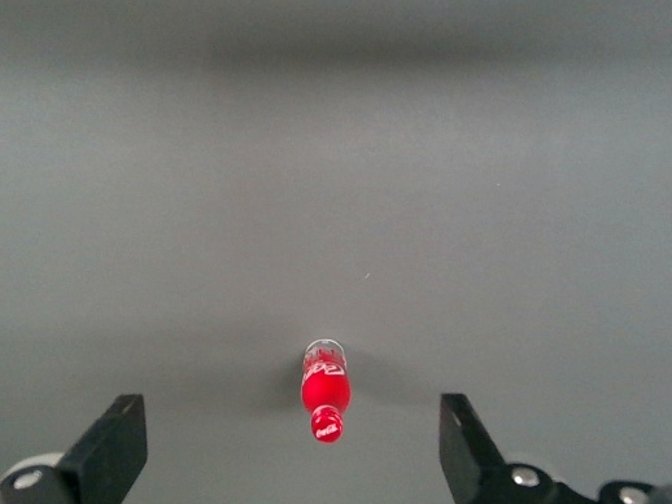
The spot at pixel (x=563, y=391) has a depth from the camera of 0.661 m.
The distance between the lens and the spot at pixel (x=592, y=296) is 0.640 m.
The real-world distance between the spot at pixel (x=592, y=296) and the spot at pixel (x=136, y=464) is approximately 0.620 m.
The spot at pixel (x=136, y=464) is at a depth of 0.138 m.
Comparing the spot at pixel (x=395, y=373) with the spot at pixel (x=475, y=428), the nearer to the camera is the spot at pixel (x=475, y=428).
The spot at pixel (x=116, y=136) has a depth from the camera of 0.596 m.
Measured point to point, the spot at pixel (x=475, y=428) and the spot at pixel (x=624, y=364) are 0.633 m apart.
